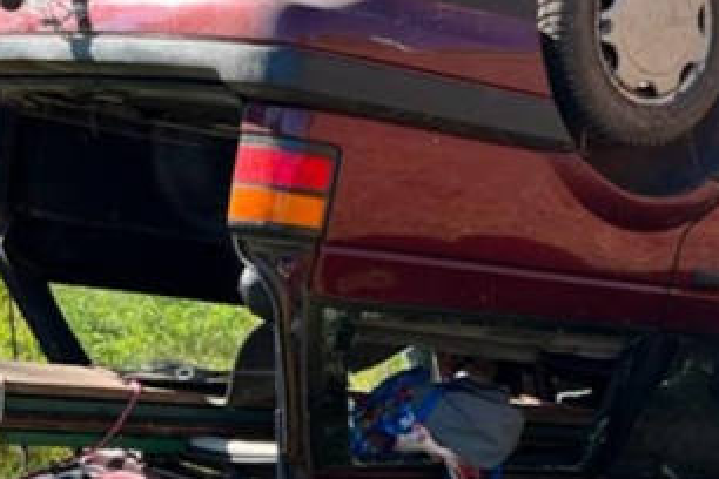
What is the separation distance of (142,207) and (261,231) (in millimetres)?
1546

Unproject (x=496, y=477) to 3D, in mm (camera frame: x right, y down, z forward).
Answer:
(344, 597, 3261)

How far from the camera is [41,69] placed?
11.2 feet

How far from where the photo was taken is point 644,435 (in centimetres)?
354

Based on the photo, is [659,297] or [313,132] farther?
[659,297]

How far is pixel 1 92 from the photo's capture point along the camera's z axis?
147 inches

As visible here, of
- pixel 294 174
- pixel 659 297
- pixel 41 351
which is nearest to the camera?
pixel 294 174

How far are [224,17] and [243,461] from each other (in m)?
1.14

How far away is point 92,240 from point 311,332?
147 centimetres

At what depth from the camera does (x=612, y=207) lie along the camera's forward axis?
315cm

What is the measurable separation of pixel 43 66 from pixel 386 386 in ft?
3.86

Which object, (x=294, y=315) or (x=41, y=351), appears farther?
(x=41, y=351)

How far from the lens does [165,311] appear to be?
6476mm

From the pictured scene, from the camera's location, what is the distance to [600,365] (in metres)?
3.65

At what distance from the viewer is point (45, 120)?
12.9 feet

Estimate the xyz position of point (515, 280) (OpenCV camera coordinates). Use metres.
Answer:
(0.37, 0.10, 3.08)

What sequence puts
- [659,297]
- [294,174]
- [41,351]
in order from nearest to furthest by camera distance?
[294,174] < [659,297] < [41,351]

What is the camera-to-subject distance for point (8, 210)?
12.7 feet

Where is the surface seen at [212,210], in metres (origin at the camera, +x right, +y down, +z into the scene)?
(-0.45, -0.09, 4.17)

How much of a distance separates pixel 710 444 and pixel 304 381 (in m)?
1.36

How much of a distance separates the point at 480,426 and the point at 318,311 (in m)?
0.59

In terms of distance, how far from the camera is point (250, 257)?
2788mm

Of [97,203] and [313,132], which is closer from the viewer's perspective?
[313,132]
